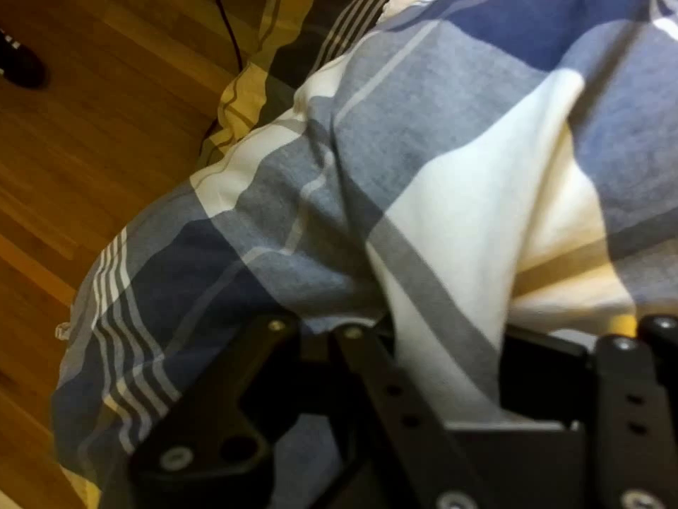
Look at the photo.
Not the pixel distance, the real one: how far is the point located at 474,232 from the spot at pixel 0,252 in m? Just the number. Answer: 1.77
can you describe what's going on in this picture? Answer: a black gripper is reaching over a big piece of plaid fabric in blue, grey and white, which looks like bedding. a wooden floor shows on the left, with part of a dark shoe in the corner. the light is warm and fairly dim.
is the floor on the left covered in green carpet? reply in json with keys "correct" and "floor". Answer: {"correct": false, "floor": "brown wood"}
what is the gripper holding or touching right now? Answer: it has a fold of the plaid fabric between its jaws.
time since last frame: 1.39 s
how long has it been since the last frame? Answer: it's been 1.39 s since the last frame.
